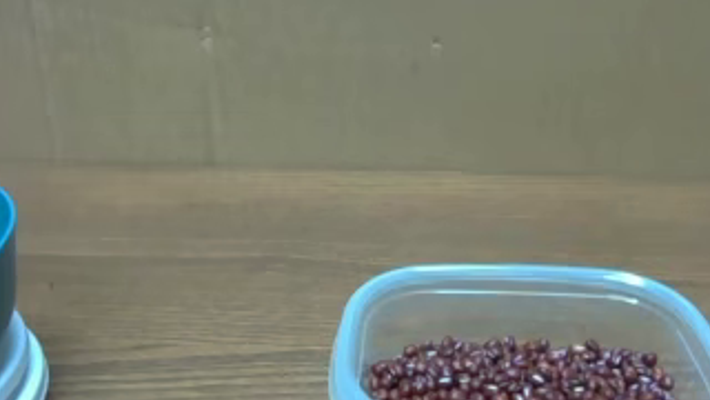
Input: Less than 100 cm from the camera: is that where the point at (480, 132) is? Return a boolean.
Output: True
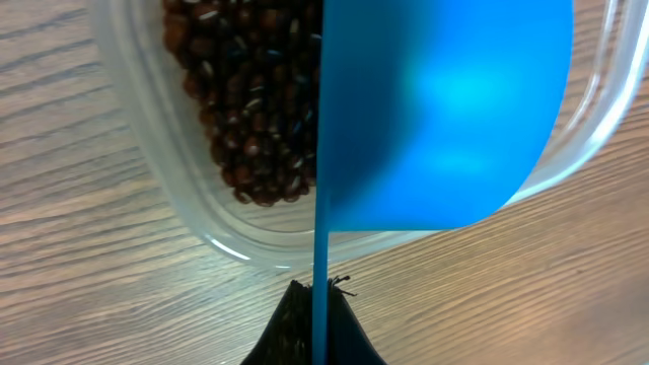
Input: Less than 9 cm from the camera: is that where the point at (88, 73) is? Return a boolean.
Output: False
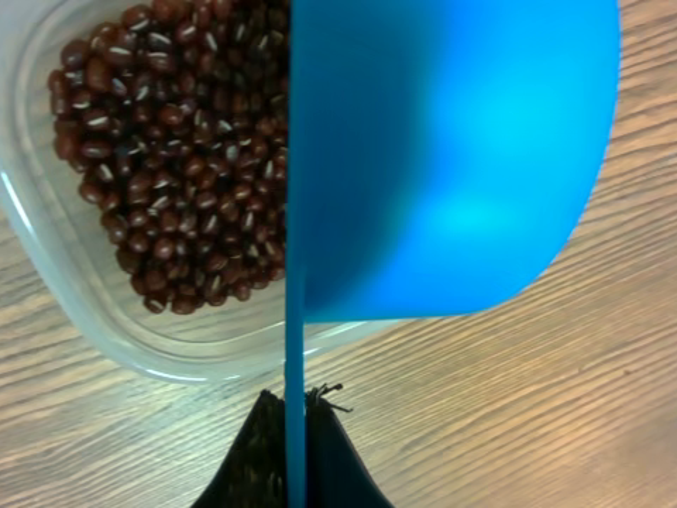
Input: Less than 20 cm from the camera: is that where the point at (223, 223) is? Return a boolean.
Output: True
